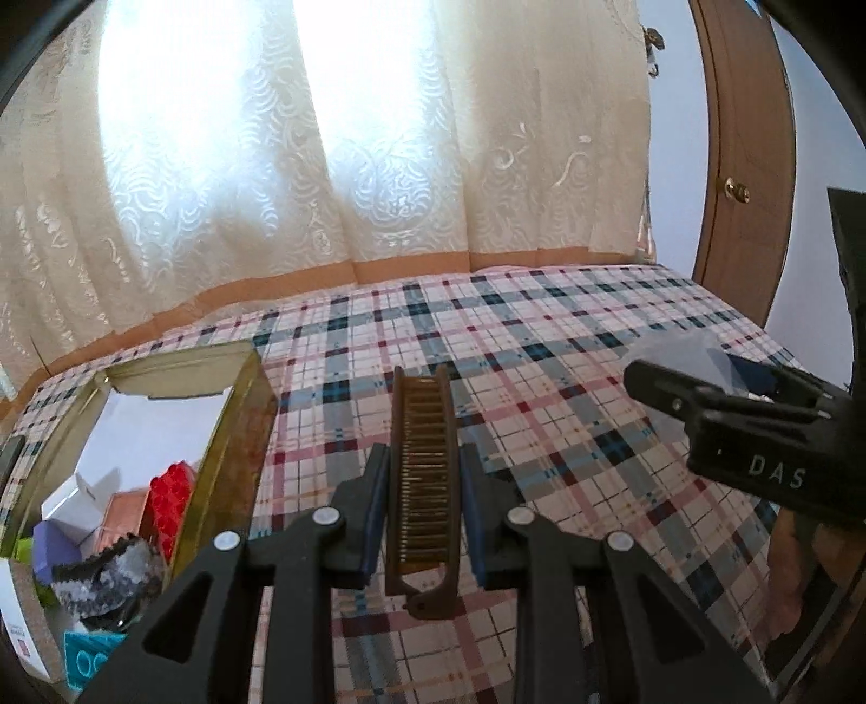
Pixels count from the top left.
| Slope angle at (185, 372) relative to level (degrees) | 78 degrees |
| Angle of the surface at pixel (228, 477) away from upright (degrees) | 0 degrees |
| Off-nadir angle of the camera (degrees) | 56 degrees |
